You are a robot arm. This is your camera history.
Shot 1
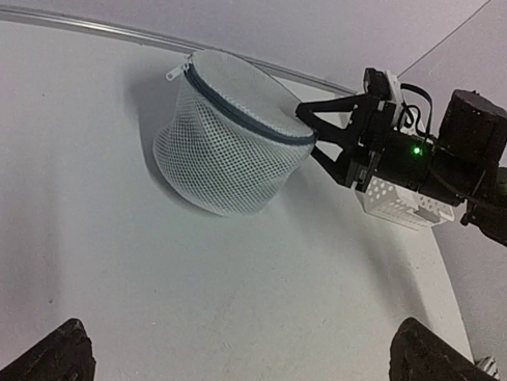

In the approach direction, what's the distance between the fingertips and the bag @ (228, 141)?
~254 millimetres
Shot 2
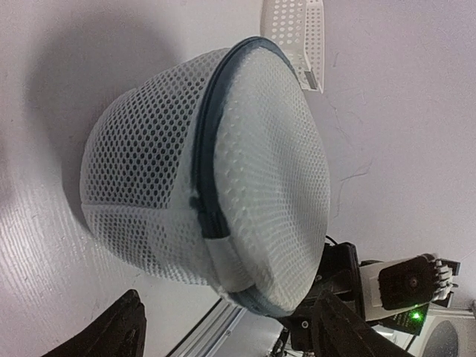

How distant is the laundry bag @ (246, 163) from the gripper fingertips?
~58 millimetres
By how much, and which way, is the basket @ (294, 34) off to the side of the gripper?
right by 112 millimetres
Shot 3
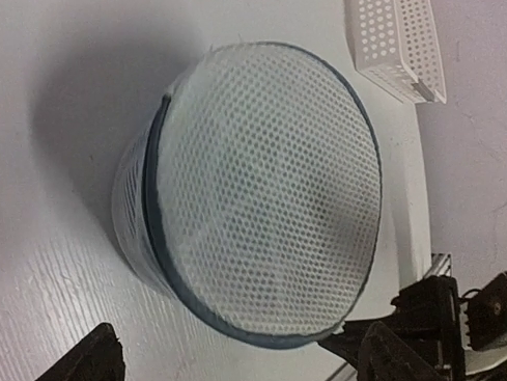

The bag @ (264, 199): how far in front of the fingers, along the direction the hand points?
~81 millimetres
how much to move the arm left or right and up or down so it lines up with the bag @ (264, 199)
right by 10 millimetres and up by 1 millimetre
